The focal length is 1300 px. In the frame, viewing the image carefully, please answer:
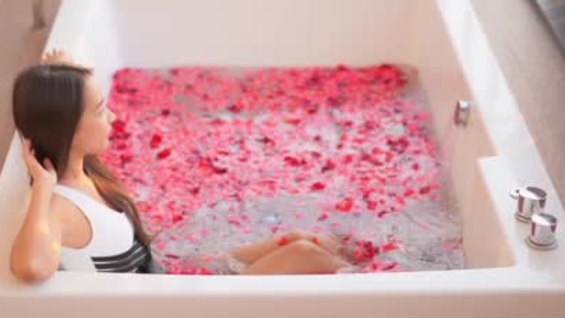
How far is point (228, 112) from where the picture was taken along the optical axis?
3.61m

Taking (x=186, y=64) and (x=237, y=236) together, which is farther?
(x=186, y=64)

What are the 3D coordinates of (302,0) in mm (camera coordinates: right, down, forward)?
(58, -467, 3832)

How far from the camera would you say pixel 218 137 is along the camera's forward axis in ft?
11.3

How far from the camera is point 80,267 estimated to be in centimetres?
240

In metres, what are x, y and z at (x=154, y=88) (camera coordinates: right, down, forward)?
(-0.37, -0.20, 3.72)

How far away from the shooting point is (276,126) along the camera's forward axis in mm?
3501

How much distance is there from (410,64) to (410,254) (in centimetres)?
112

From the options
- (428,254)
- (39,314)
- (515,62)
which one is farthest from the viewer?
(515,62)

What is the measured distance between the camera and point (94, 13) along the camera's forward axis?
3.61 m

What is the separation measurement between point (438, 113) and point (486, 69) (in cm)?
32

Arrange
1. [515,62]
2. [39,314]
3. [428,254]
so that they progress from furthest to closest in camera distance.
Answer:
1. [515,62]
2. [428,254]
3. [39,314]

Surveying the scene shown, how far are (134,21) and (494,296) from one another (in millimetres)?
1869

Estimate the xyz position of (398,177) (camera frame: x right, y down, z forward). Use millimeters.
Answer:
(283, 46, 3190)

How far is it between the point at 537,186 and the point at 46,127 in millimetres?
975

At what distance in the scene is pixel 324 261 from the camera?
8.69 ft

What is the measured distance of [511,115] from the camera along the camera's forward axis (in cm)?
290

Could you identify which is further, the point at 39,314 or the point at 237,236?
the point at 237,236

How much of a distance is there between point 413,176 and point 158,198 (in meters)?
0.62

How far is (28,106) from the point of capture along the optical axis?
2.35 m

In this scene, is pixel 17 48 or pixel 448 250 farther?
pixel 17 48

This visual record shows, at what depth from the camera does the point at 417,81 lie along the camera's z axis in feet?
12.2

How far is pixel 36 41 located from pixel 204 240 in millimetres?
947
